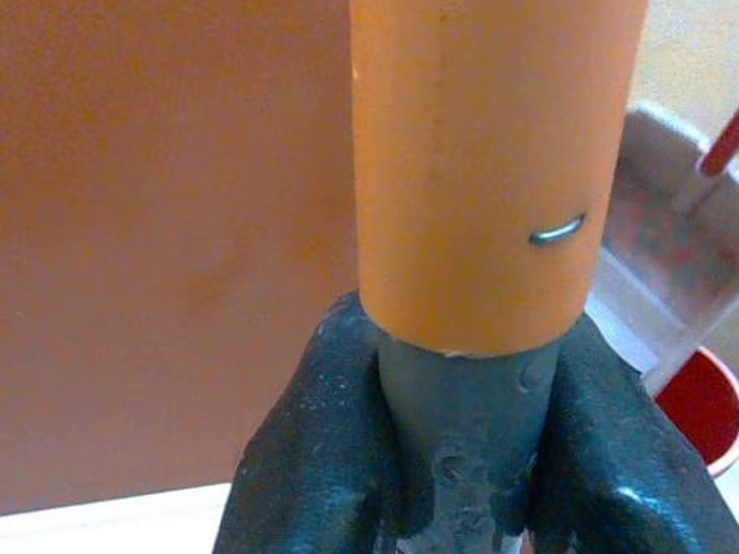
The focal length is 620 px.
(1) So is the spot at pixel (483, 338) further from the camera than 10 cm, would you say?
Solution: Nope
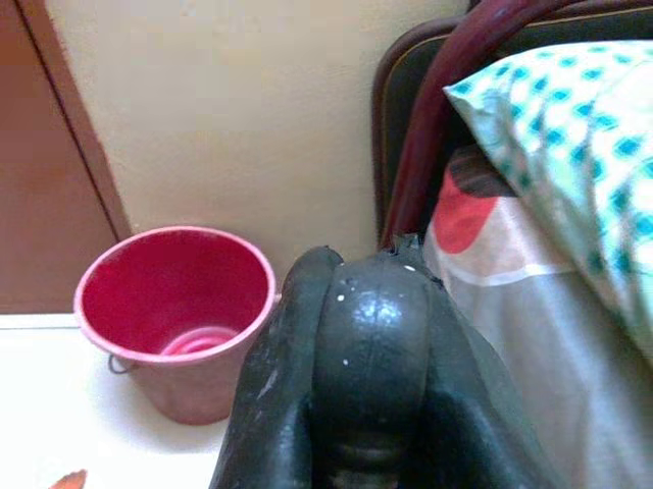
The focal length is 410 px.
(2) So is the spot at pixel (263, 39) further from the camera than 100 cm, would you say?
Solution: Nope
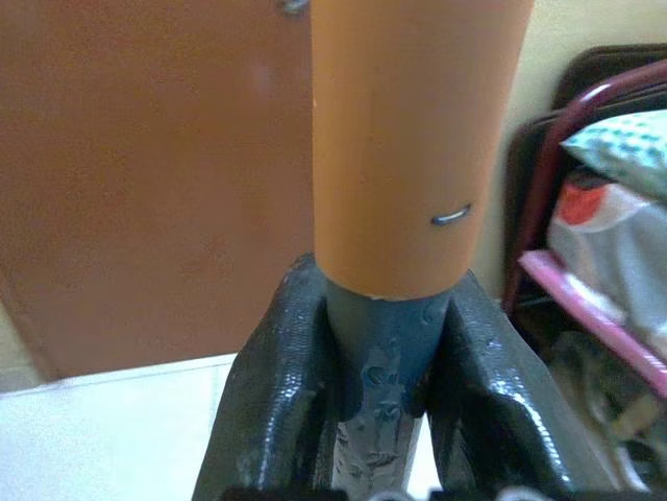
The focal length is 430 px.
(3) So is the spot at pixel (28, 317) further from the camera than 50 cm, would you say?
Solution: Yep
